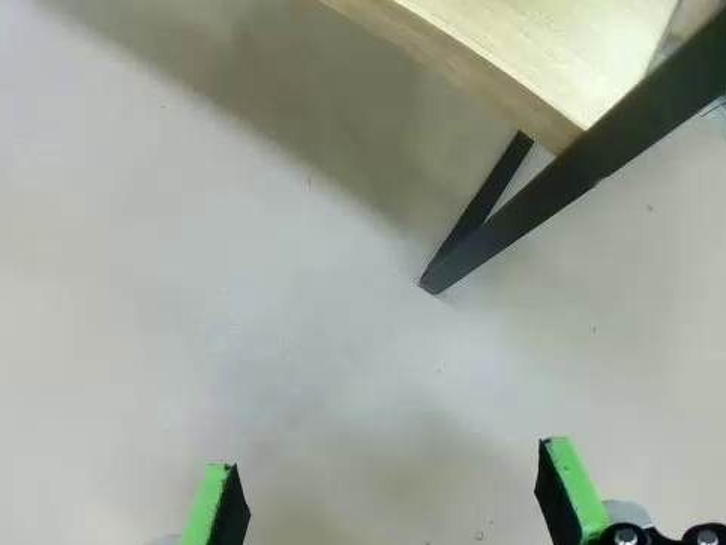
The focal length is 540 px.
How far into the scene is the surface at (567, 293), counting from the camera? A rough figure will do. Answer in a sentence. In this image, the depth of the surface at (567, 293) is roughly 28 cm.
How far into the scene is the surface at (138, 442), counting from the camera? A rough figure will do. Answer in a sentence. In this image, the depth of the surface at (138, 442) is roughly 24 cm.
How far into the scene is the surface at (311, 299), counting from the camera? A rough figure will do. Answer in a sentence. In this image, the depth of the surface at (311, 299) is roughly 26 cm.
How far into the scene is the surface at (215, 45), counting from the camera? A rough figure will do. Answer in a sentence. In this image, the depth of the surface at (215, 45) is roughly 29 cm.
How far into the scene is the surface at (306, 434), counting from the camera? A rough figure will do. Answer in a sentence. In this image, the depth of the surface at (306, 434) is roughly 25 cm.
